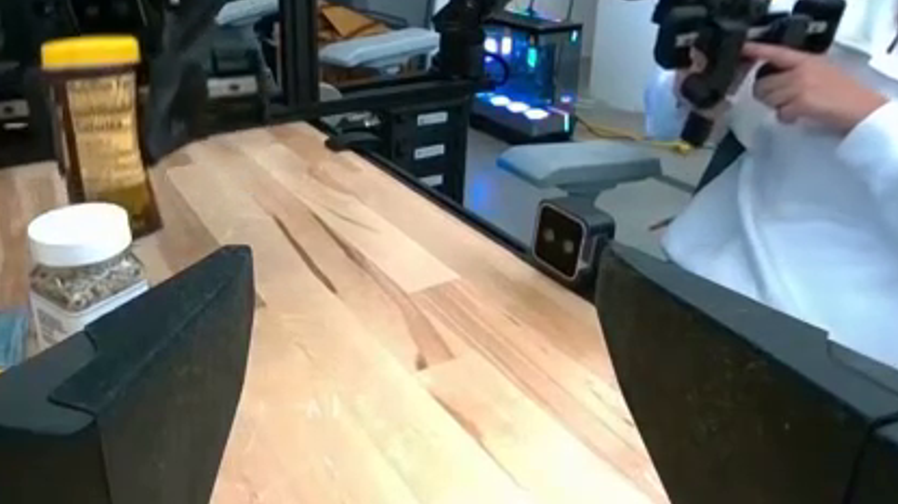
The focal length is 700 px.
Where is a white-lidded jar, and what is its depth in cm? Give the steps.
Position in the image: (87, 267)
Opposite edges: (31, 283), (134, 257)
Apparent size = √((134 − 31)² + (283 − 257)²) = 106 px
Physical size ≈ 4.6 cm
Depth = focal length × physical size ÷ apparent size = 700 × 4.6 ÷ 106 = 30.4 cm
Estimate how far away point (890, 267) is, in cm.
50.0
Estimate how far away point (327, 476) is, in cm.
32.3
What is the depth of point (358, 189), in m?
0.63
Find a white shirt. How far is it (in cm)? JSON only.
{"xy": [862, 228], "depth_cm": 51.1}
